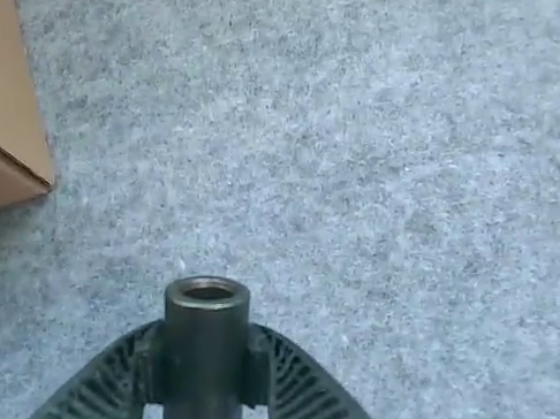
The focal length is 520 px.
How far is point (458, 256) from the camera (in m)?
0.176
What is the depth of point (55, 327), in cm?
19.8
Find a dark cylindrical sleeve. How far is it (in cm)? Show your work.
Pixel: (205, 364)
Opposite edges: (162, 361), (246, 366)
Span in pixels = sqrt((246 - 162)**2 + (366 - 361)**2) = 84 px
Physical span ~ 1.9 cm
Distance = focal length * physical span / span in pixels = 520 * 1.9 / 84 = 11.8 cm
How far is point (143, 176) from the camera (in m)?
0.198
